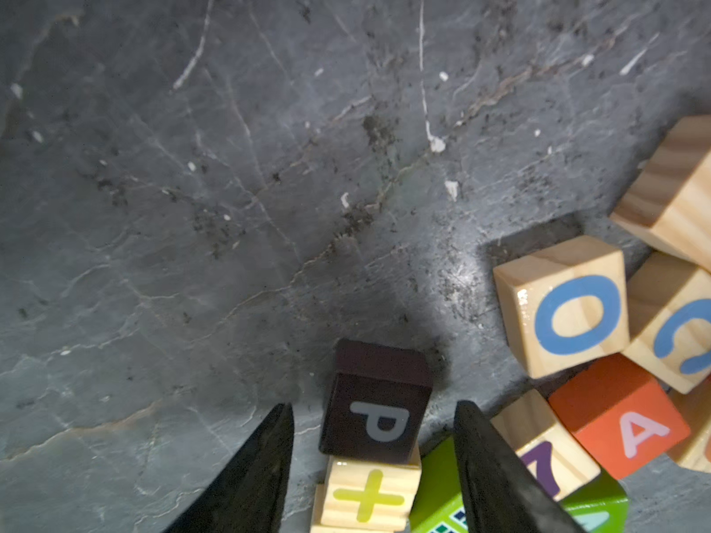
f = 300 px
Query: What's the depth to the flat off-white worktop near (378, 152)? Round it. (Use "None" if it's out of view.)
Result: None
